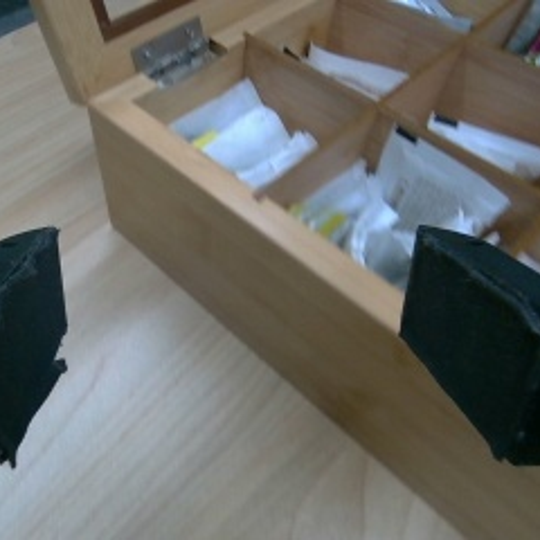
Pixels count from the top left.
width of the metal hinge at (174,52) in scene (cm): 2.0
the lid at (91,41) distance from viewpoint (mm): 181
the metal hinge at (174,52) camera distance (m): 0.206
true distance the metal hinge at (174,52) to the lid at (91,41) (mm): 39
